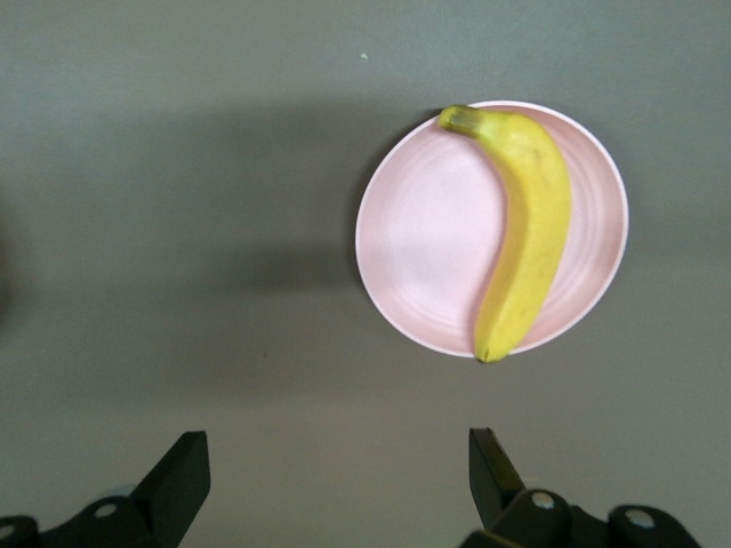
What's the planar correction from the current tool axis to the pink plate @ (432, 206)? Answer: right by 6.1 centimeters, up by 9.2 centimeters
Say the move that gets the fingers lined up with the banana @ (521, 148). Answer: right by 11.0 centimeters, up by 12.7 centimeters
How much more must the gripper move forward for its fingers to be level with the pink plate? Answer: about 18.2 centimeters
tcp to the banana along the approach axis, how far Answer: about 13.3 centimeters
